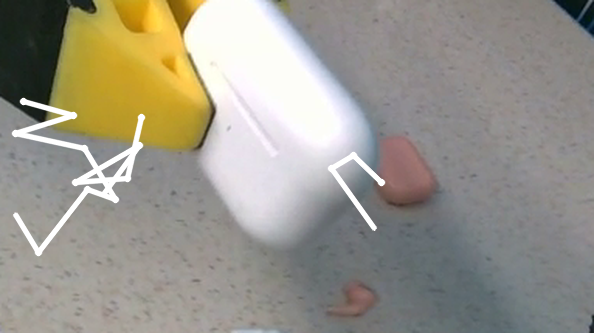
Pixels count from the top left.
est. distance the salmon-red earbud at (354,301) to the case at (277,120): 30.2 cm
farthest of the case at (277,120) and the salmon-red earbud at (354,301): The salmon-red earbud
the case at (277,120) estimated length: 5.6 cm
